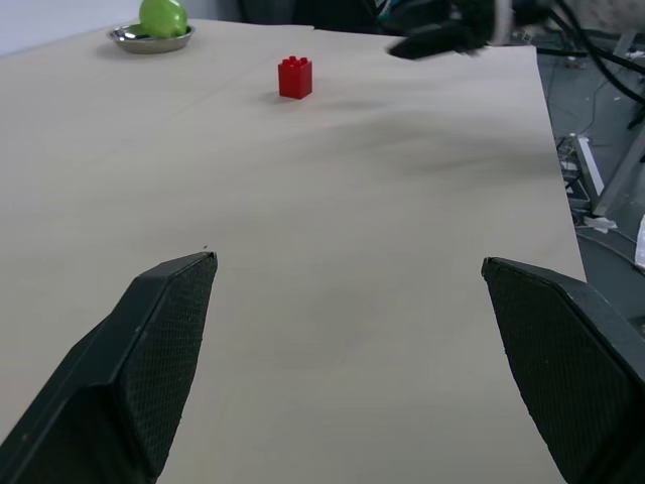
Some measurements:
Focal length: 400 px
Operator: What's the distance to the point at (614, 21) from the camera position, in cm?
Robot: 33.0 centimeters
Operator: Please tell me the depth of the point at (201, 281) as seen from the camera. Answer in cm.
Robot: 9.1 centimeters
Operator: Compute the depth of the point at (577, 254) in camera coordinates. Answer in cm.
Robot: 26.8 centimeters
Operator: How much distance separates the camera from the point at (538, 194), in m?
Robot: 0.327 meters
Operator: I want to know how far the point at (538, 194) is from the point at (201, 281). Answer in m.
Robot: 0.318 meters
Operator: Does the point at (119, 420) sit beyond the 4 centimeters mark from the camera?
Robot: yes
